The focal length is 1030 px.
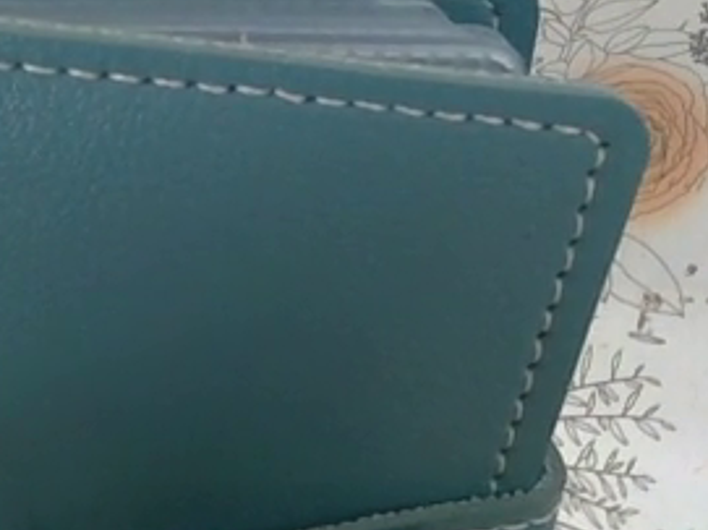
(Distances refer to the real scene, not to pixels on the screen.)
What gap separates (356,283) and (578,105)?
0.021 metres

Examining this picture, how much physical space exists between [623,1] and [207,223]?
0.219 metres

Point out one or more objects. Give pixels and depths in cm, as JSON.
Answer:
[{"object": "card holder", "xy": [111, 311], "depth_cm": 7.7}]

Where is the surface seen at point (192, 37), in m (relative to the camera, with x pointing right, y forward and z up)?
(-0.012, 0.077, 0.017)

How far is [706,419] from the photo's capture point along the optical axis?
244 mm

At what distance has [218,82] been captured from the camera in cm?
7.0

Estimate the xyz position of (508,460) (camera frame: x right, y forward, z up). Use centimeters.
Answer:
(1.3, 9.1, -1.7)

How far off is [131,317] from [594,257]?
0.036 metres

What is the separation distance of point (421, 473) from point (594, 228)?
0.025 meters

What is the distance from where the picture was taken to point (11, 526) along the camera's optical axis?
0.085 metres

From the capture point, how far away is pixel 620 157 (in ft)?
0.261

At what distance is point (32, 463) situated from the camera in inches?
3.22

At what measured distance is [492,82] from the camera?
0.250 ft

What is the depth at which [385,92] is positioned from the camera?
0.073m

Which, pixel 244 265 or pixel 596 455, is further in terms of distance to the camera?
pixel 596 455

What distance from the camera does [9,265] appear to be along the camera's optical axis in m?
0.073

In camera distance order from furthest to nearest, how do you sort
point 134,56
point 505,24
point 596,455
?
1. point 596,455
2. point 505,24
3. point 134,56

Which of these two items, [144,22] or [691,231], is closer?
[144,22]
